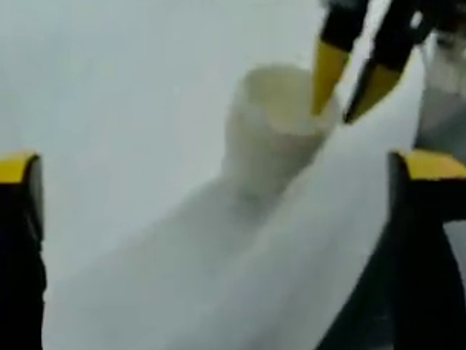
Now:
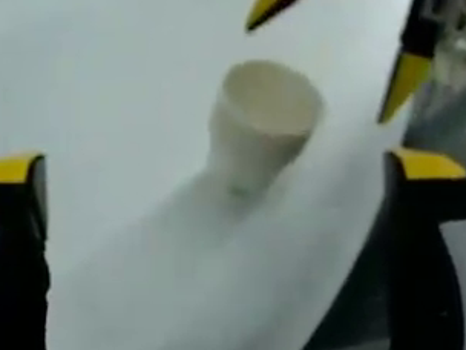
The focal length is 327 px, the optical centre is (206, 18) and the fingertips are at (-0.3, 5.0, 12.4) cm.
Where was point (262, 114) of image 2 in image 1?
[279, 115]
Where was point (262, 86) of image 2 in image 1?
[280, 87]
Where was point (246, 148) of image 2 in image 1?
[258, 155]
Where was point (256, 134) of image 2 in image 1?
[274, 136]
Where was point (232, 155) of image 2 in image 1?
[245, 162]
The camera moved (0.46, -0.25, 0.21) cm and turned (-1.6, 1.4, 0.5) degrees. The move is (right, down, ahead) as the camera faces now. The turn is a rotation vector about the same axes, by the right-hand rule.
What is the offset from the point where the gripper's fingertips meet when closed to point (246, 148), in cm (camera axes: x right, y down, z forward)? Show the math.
Same point in image 1: (258, 155)
Lens distortion: too large to triangulate
Estimated depth ≈ 19.5 cm
Right of the camera ≈ 2.5 cm
Down from the camera ≈ 8.2 cm
Offset = (right, down, depth) - fingertips = (2.5, 8.2, 19.5) - (-0.3, 5.0, 12.4) = (2.8, 3.2, 7.1) cm
Between the fingers? no
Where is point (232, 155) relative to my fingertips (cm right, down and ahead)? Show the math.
Same point in image 1: (245, 162)
Lens distortion: too large to triangulate
Estimated depth ≈ 20.7 cm
Right of the camera ≈ 1.7 cm
Down from the camera ≈ 9.3 cm
Offset = (right, down, depth) - fingertips = (1.7, 9.3, 20.7) - (-0.3, 5.0, 12.4) = (2.0, 4.3, 8.3) cm
Between the fingers? no
